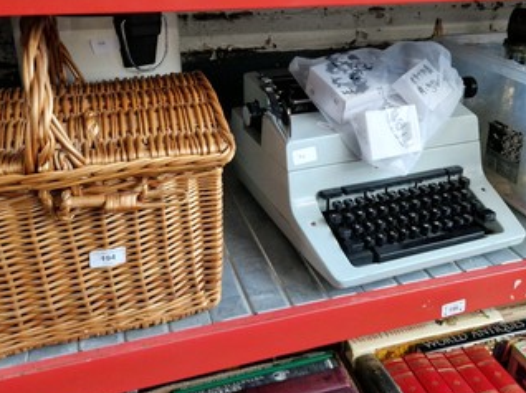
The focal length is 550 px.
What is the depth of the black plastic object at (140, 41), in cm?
92.3
